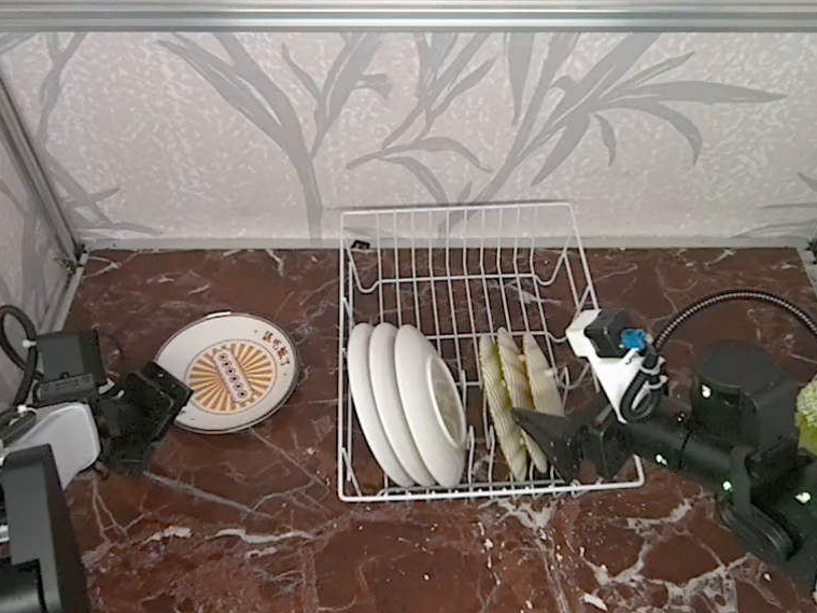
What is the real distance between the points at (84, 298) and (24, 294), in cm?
8.6
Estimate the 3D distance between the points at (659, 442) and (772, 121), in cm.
67.6
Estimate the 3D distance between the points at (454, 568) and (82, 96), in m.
0.782
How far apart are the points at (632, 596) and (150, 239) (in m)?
0.887
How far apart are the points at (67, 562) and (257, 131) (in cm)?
74.2
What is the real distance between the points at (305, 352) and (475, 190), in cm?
36.0
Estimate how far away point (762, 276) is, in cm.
120.3
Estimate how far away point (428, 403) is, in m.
0.879
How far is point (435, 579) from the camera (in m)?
0.902
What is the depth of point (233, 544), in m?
0.929
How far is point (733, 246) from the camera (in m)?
1.244
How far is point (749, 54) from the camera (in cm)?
103.8
